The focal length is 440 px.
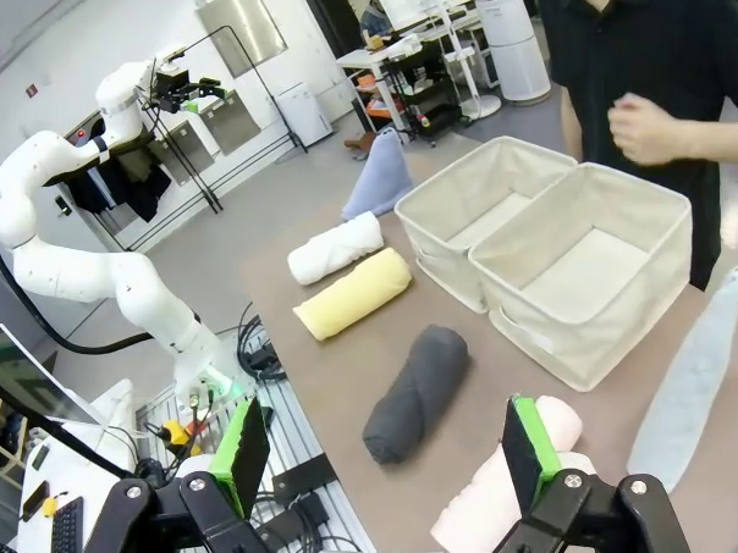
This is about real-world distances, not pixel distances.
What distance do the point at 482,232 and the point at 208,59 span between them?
3.766 metres

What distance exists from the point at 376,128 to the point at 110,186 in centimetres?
246.1

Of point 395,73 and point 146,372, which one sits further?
point 395,73

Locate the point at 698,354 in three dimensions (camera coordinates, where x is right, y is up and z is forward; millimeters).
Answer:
(338, -78, 363)

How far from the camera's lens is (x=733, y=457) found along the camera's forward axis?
14.51 inches

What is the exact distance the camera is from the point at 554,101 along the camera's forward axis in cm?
303.0

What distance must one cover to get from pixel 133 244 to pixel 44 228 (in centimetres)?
94.6

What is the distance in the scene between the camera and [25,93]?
2842 millimetres

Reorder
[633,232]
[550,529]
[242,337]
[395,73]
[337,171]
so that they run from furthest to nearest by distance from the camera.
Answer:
[337,171] > [395,73] > [242,337] > [633,232] > [550,529]

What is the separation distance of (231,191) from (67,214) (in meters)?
1.655

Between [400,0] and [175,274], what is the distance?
2779 mm

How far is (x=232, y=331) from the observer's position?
1189mm

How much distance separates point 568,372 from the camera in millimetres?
537

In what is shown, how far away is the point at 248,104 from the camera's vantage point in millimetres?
4000

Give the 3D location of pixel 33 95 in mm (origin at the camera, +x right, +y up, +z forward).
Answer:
(-2973, 1623, 2899)

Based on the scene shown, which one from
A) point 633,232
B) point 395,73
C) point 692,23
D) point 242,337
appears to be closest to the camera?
point 692,23

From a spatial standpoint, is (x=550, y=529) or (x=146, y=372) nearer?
(x=550, y=529)

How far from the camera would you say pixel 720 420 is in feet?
1.343

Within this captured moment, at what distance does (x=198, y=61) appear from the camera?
140.57 inches

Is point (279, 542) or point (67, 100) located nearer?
point (279, 542)

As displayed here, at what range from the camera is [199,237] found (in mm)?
3732

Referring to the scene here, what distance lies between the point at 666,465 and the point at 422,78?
3.177 metres

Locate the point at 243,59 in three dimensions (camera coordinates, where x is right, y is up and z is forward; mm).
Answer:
(-1186, 2060, 3754)
